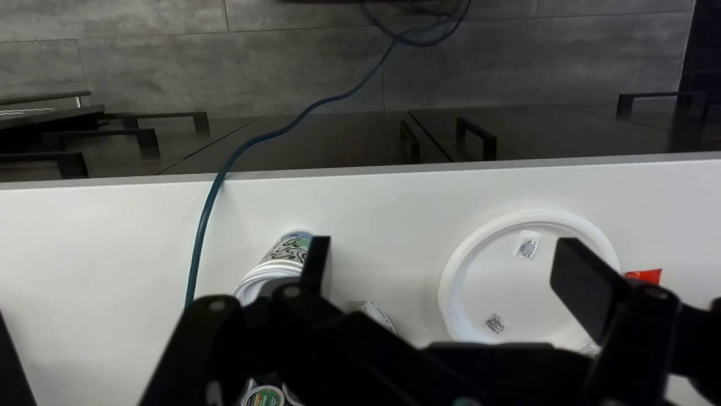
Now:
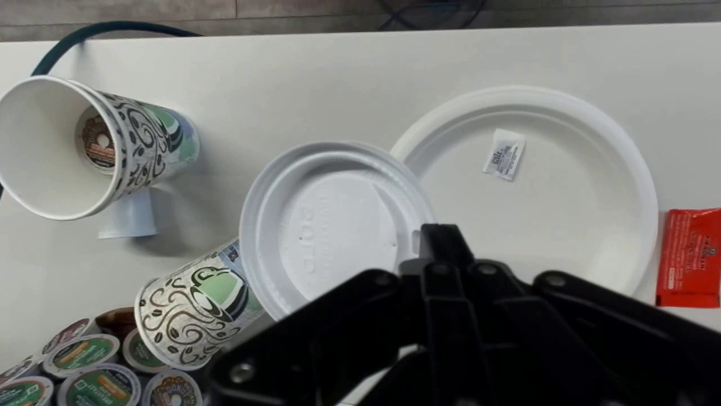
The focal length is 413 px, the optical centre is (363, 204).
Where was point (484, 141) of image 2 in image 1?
[514, 237]
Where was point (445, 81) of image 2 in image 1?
[488, 201]
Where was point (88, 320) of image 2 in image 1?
hidden
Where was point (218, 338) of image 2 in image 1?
hidden
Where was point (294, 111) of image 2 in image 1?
[384, 224]
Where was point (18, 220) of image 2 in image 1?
[172, 307]
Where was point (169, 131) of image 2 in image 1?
hidden
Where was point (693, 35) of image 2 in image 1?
[645, 169]
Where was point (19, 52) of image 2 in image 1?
[169, 190]
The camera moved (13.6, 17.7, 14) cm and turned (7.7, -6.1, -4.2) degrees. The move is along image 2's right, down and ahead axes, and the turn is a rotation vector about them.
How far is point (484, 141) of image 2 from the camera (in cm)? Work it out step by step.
Match in image 1: (514, 237)
Lens distortion: small
Without the rotation = (514, 237) rotated by (-7.7, 6.1, 4.2) degrees = (565, 310)
Disparity in y = 310 − 141 = 169 px
Pixels from centre = 310 − 204 = 106 px
Depth = (focal length × move down − pixels from centre × move ahead) / disparity = (413 × 17.7 − 106 × 14) / 169 = (7310.1 − 1484) / 169 = 5826.1 / 169 = 34.5 cm
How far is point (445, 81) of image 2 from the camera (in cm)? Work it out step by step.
Match in image 1: (488, 201)
Lens distortion: small
Without the rotation = (488, 201) rotated by (-7.7, 6.1, 4.2) degrees = (537, 269)
Disparity in y = 269 − 81 = 188 px
Pixels from centre = 269 − 204 = 65 px
Depth = (focal length × move down − pixels from centre × move ahead) / disparity = (413 × 17.7 − 65 × 14) / 188 = (7310.1 − 910) / 188 = 6400.1 / 188 = 34.0 cm
